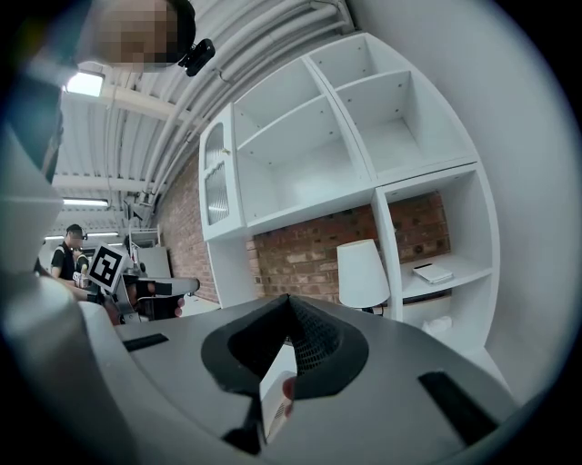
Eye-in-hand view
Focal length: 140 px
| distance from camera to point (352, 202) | 42.1 cm |
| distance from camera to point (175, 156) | 138.0 cm |
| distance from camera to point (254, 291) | 80.7 cm |
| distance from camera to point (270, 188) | 66.4 cm |
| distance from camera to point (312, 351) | 7.3 cm |
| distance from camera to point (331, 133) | 50.3 cm |
